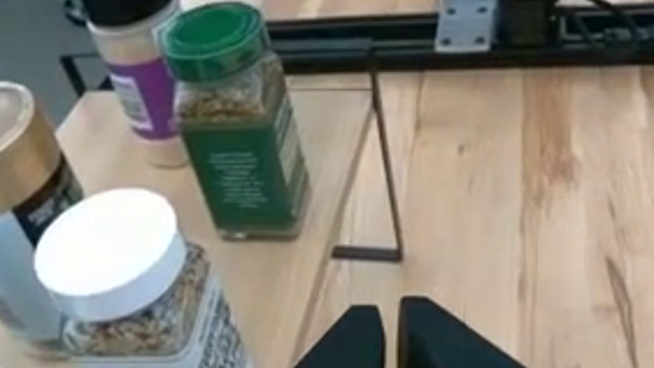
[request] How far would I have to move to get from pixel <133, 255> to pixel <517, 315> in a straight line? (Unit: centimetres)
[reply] around 33.0 centimeters
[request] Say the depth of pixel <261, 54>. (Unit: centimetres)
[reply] around 31.8 centimeters
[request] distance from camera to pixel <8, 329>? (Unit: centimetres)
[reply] around 32.6 centimeters
